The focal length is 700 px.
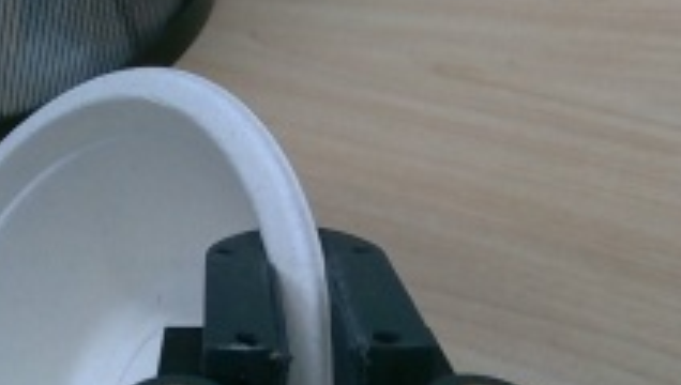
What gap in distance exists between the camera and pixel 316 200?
0.857 feet

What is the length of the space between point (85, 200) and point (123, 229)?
0.044ft

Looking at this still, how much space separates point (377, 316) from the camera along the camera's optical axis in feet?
0.28

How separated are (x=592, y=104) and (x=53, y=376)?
209 millimetres

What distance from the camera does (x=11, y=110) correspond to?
299mm

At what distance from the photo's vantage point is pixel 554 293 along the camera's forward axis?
22.2 centimetres

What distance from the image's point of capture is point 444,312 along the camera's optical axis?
222 mm

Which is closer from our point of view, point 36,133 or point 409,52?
point 36,133

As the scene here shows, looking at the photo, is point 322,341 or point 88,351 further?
point 88,351

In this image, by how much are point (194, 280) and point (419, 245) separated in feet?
0.29

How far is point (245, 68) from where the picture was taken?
321mm

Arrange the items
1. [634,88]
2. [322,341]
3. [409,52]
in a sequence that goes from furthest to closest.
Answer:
[409,52] > [634,88] > [322,341]

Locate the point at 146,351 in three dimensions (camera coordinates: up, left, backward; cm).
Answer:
(-4.5, 5.4, -18.8)

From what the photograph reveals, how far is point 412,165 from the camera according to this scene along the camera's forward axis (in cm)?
26.6

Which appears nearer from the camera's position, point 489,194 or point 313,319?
point 313,319

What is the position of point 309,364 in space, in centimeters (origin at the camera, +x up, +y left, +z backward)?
(-2.2, 0.4, -8.9)

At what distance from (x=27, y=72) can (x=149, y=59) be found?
57mm

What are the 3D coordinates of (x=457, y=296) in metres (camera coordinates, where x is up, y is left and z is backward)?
(-0.033, -0.036, -0.226)

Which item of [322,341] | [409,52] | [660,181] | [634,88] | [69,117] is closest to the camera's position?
[322,341]

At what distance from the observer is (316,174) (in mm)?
270

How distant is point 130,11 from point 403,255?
161 mm

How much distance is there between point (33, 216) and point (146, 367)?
5.3cm

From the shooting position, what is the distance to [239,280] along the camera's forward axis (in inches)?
3.56
